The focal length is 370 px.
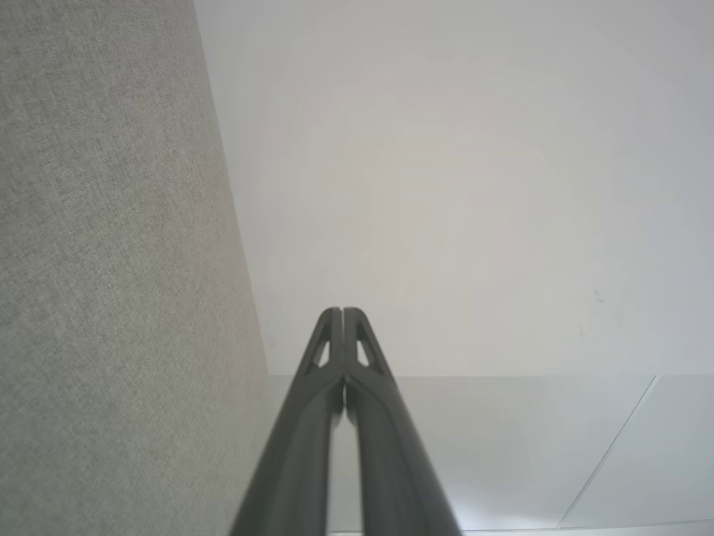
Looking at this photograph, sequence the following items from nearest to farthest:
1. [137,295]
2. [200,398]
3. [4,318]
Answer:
[4,318] → [137,295] → [200,398]

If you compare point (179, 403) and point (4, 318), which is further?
point (179, 403)

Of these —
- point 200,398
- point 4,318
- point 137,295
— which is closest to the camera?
point 4,318

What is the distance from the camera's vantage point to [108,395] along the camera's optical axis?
19.0cm

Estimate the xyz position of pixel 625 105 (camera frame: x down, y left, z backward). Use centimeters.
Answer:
(-21.1, -34.8, -46.3)

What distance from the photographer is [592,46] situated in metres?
0.43

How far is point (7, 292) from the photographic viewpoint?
13.3 centimetres

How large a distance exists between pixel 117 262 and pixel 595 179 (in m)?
0.59

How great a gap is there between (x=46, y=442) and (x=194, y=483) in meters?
0.17

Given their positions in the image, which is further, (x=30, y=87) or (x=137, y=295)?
(x=137, y=295)

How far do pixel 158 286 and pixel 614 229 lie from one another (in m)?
0.63

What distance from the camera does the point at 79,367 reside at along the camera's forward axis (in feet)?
0.56

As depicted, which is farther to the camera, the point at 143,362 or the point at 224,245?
the point at 224,245

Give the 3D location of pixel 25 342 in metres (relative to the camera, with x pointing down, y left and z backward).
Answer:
(0.031, 0.135, -0.142)

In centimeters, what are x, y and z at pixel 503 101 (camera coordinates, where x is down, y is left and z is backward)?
(-22.5, -19.8, -48.6)

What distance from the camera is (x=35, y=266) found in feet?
0.47

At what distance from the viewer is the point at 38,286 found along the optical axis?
5.75 inches

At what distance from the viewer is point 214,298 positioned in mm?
326

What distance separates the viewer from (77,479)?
0.561 feet

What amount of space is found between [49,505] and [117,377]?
0.06m

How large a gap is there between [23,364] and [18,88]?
0.11 meters

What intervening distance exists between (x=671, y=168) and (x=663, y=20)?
19.4 cm

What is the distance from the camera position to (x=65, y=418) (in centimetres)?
16.3
